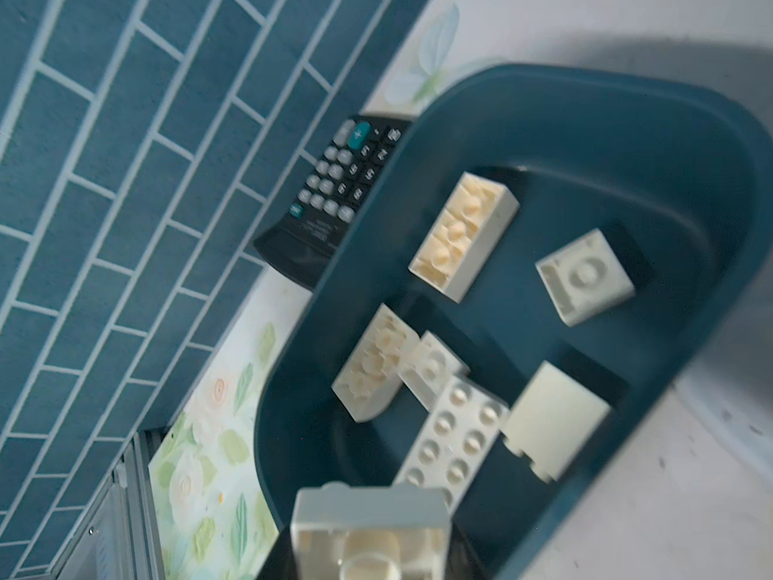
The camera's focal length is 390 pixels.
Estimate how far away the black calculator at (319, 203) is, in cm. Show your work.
Actual size: about 14.3 cm
Opposite edges: (279, 271), (373, 116)
Size in pixels = sqrt((373 - 279)^2 + (271 - 116)^2) = 181 px
Distance from the camera = focal length * actual size / size in pixels = 390 * 14.3 / 181 = 30.8 cm
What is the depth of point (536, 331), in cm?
20.6
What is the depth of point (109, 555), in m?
0.467
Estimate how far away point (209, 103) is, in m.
0.341
